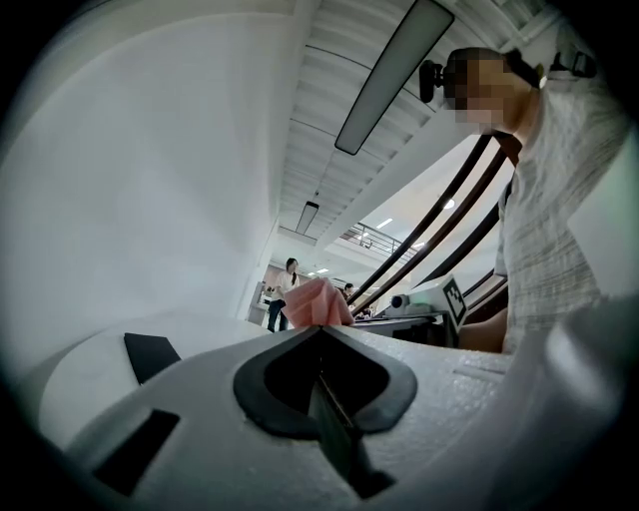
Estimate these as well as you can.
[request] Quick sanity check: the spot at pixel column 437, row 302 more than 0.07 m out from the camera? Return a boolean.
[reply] True
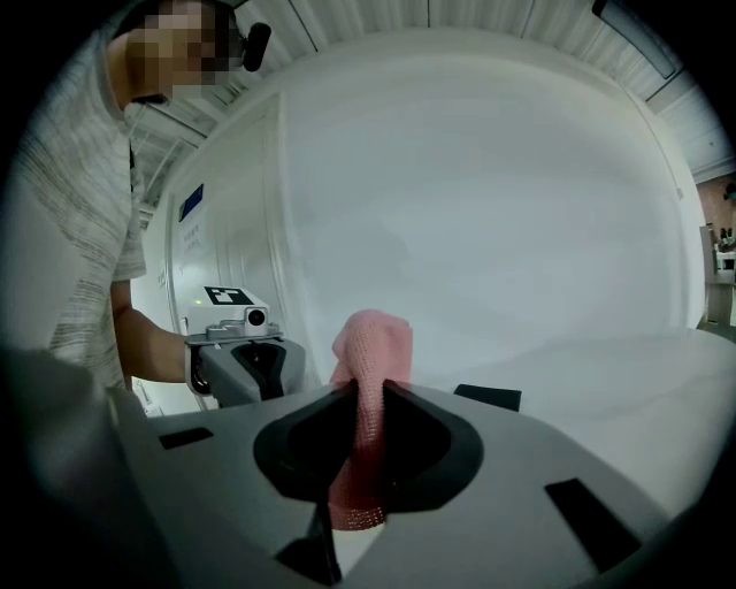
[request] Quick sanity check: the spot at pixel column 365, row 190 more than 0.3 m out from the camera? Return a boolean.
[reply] True
